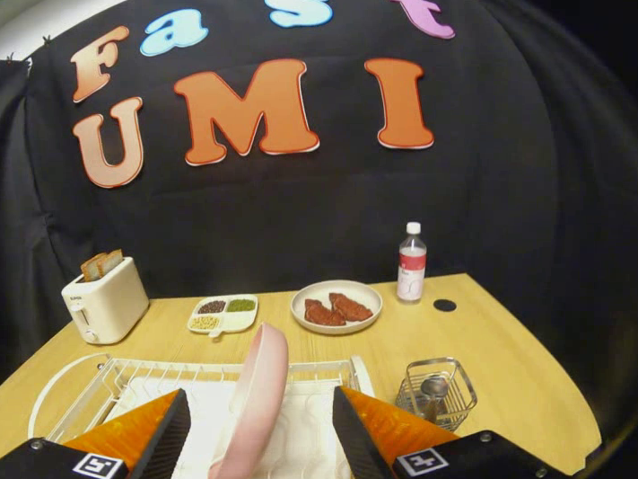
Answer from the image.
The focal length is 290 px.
Locate a toaster and estimate the distance from the camera (cm).
(105, 301), 45 centimeters
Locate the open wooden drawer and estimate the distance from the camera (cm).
no open wooden drawer in view
Give a pixel on the bottle, and its distance along the optical axis in cm.
(411, 263), 59 centimeters
Find a small dark disc. Give the pixel, then the depth in cm.
(444, 306), 59 centimeters
